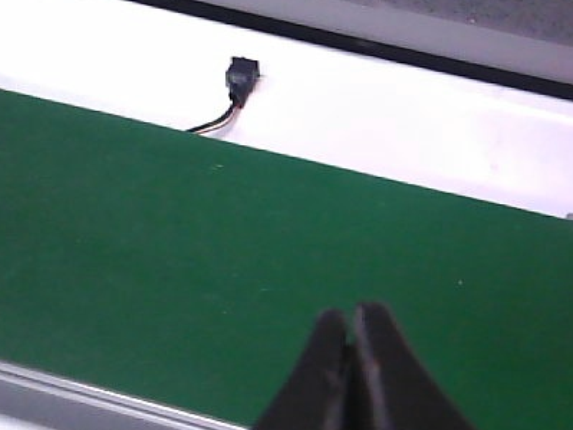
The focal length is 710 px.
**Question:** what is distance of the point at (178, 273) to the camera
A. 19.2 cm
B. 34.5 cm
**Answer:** B. 34.5 cm

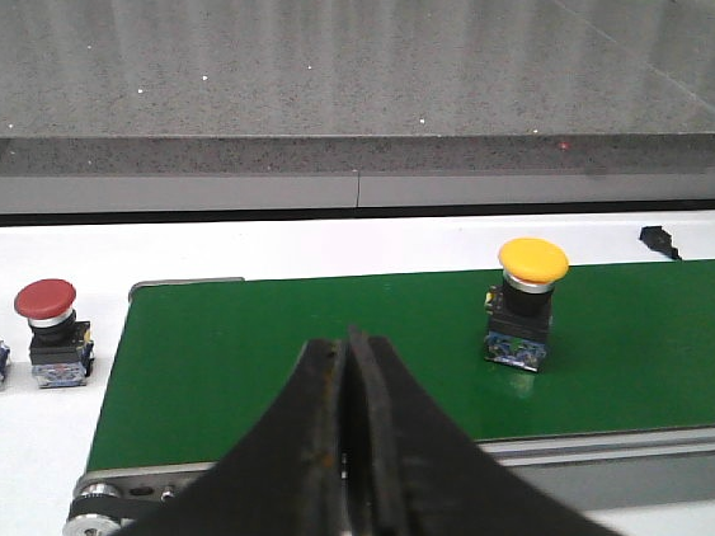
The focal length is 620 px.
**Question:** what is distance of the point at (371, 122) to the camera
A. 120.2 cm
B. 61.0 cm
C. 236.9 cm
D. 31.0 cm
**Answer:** B. 61.0 cm

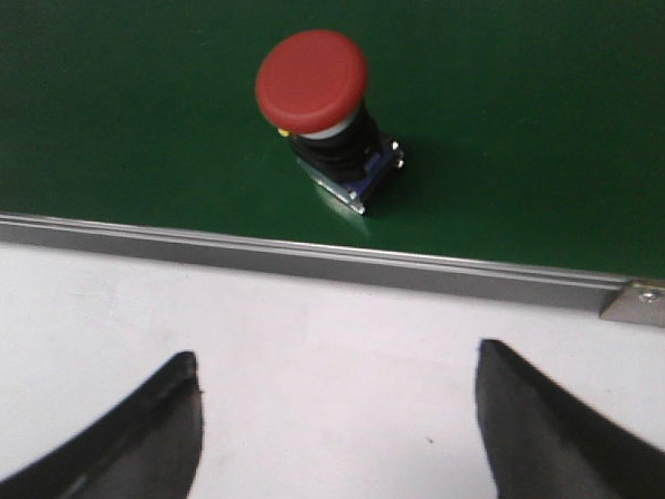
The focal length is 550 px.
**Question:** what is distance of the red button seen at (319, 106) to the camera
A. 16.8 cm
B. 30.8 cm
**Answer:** A. 16.8 cm

